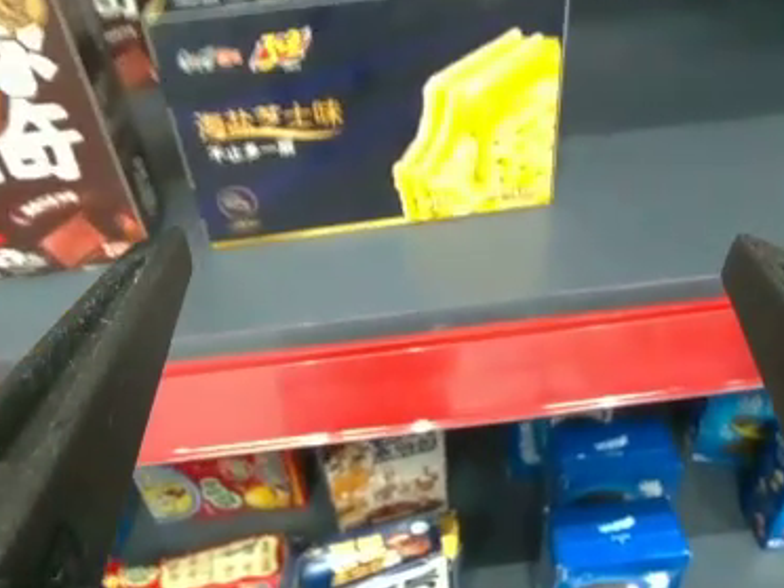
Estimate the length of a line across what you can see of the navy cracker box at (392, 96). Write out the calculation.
Physical span ≈ 15.4 cm
Opposite edges: (175, 123), (562, 75)
Span in pixels = √((562 − 175)² + (123 − 75)²) = 390 px
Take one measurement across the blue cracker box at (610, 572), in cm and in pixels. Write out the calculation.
Physical span ≈ 9.6 cm
Opposite edges: (547, 574), (684, 570)
Span in pixels = √((684 − 547)² + (574 − 570)²) = 137 px
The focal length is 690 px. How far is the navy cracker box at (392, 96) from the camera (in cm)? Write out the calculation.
Depth = focal length × physical span / span in pixels = 690 × 15.4 / 390 = 27.2 cm
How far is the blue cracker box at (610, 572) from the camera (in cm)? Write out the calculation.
Depth = focal length × physical span / span in pixels = 690 × 9.6 / 137 = 48.4 cm
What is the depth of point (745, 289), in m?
0.12
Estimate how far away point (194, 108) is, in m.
0.27
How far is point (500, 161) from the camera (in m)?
0.30
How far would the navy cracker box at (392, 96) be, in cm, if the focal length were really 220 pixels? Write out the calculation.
Depth = focal length × physical span / span in pixels = 220 × 15.4 / 390 = 8.7 cm
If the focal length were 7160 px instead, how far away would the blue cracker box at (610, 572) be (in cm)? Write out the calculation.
Depth = focal length × physical span / span in pixels = 7160 × 9.6 / 137 = 501.7 cm
